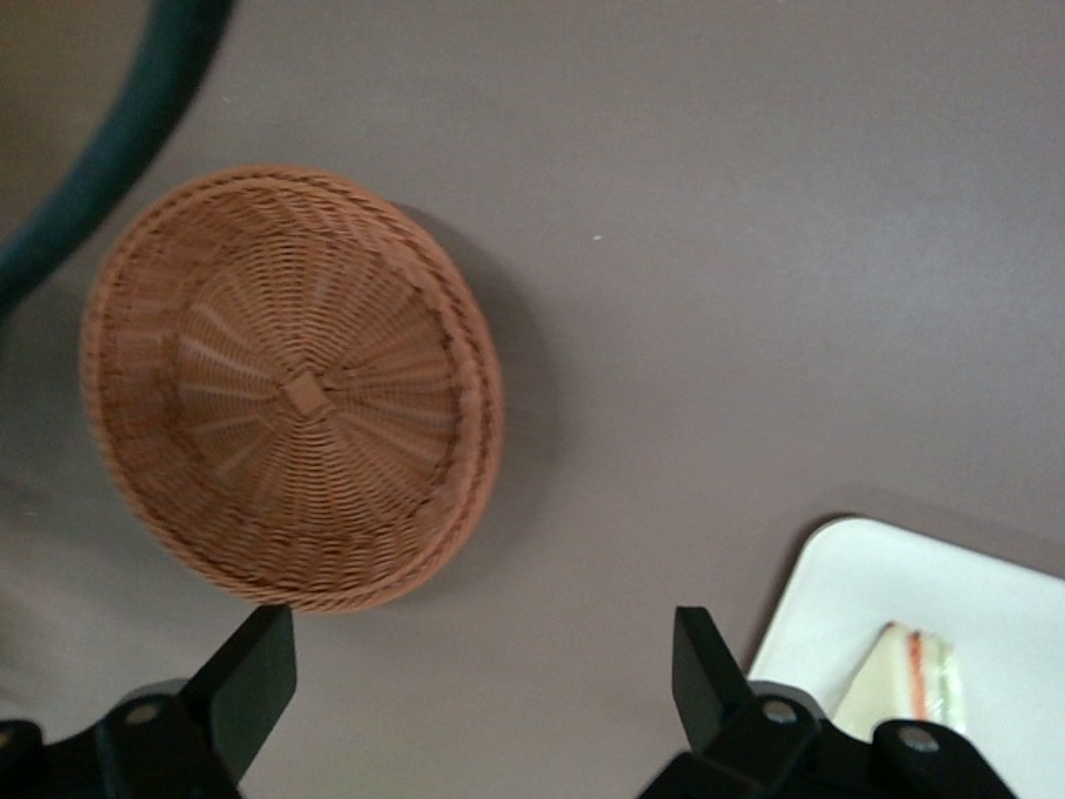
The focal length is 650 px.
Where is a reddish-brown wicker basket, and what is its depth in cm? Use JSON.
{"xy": [293, 383], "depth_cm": 44.9}
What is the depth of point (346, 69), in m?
0.413
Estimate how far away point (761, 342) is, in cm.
40.6
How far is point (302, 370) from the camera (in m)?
0.446
